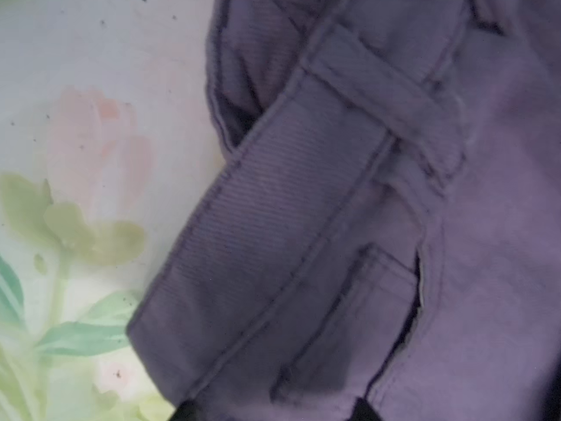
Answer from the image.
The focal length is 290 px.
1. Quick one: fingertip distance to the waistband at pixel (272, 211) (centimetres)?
5.8 centimeters in a straight line.
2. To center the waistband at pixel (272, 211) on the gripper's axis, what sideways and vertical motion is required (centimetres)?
It's 0.1 centimeters right and 5.5 centimeters up in the gripper's frame.
